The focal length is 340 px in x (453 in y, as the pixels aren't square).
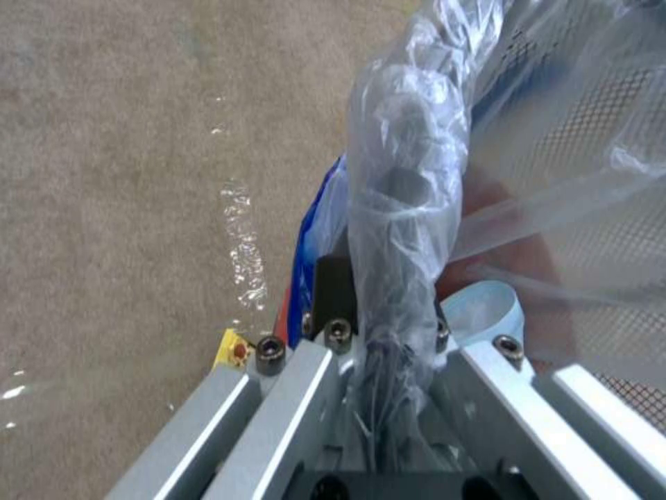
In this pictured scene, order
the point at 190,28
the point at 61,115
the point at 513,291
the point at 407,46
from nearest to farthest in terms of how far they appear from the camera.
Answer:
the point at 407,46
the point at 513,291
the point at 61,115
the point at 190,28

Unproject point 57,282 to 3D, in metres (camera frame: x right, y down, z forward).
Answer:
(-0.331, 0.031, 0.403)

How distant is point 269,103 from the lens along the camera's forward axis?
622mm

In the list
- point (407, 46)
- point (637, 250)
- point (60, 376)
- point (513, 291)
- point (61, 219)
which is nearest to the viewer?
point (407, 46)

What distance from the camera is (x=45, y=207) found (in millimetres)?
428

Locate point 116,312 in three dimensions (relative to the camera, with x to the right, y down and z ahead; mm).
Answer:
(-267, 59, 415)

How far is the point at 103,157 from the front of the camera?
1.565ft

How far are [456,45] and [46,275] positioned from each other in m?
0.485

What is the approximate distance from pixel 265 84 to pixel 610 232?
1.874 ft

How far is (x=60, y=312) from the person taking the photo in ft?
1.291

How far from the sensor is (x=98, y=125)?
0.493 meters

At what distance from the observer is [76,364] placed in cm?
38.2

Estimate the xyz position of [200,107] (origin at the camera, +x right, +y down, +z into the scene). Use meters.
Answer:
(-0.221, -0.176, 0.565)

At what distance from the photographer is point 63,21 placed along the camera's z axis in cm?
53.4

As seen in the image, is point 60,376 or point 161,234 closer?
point 60,376

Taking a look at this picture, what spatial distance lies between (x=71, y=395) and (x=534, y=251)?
0.462 m

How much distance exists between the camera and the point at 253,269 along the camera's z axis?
0.497 m

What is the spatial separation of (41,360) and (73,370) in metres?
0.032

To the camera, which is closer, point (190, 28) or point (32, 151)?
point (32, 151)

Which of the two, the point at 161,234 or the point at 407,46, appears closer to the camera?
the point at 407,46

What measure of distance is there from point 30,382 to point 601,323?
20.45 inches

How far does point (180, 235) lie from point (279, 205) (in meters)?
0.152

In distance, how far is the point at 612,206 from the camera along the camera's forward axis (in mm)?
189
